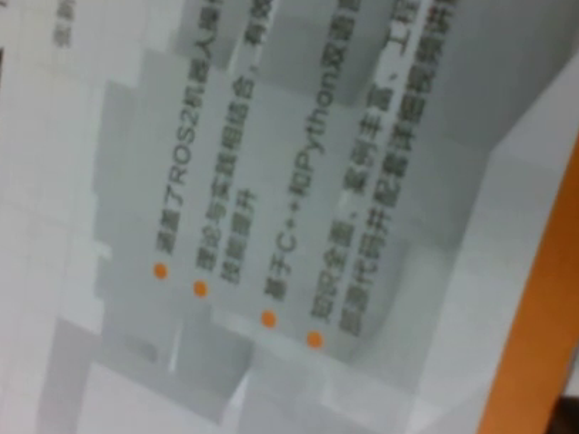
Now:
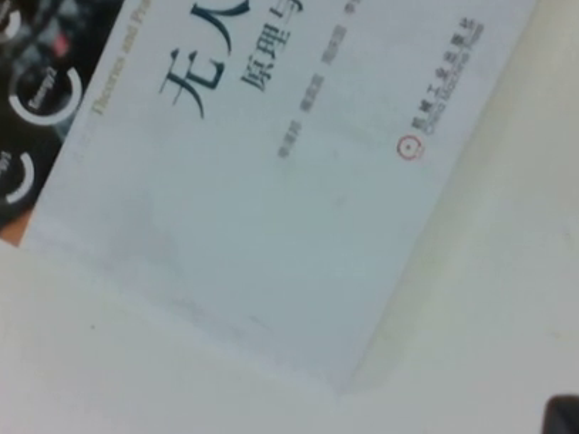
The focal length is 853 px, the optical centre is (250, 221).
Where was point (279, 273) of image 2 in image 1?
out of view
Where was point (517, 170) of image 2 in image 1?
out of view
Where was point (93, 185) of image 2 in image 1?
out of view
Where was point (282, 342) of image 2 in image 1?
out of view
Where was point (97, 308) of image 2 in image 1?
out of view
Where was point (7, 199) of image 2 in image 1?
out of view
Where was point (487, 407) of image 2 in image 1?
out of view
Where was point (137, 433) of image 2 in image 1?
out of view
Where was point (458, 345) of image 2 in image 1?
out of view
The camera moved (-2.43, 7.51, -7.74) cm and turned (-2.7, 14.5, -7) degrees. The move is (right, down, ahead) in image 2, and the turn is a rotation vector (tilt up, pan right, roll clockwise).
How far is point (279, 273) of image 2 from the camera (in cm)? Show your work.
In image 1: out of view, so can't triangulate
Depth by eye ~ 24.3 cm
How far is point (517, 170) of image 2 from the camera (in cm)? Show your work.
In image 1: out of view, so can't triangulate
Depth by eye ~ 23.8 cm
